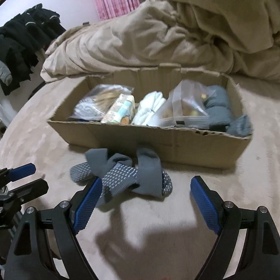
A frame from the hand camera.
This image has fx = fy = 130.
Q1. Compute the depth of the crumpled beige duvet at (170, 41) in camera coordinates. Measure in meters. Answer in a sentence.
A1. The depth of the crumpled beige duvet at (170, 41) is 0.244 meters.

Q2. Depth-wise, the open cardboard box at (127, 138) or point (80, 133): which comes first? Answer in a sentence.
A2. Measured from the camera, the closer of the open cardboard box at (127, 138) and point (80, 133) is the open cardboard box at (127, 138).

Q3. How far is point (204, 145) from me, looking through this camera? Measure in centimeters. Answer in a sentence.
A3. From the viewpoint of this photo, point (204, 145) is 10.7 centimeters away.

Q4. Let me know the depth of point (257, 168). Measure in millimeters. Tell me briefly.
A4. The z-distance from the camera to point (257, 168) is 118 millimeters.

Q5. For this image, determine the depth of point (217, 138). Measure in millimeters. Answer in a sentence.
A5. From where the picture was taken, point (217, 138) is about 94 millimeters away.

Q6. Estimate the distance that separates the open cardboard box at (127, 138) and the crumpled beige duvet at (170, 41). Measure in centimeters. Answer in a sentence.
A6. The estimated distance from the crumpled beige duvet at (170, 41) to the open cardboard box at (127, 138) is 27.0 centimeters.

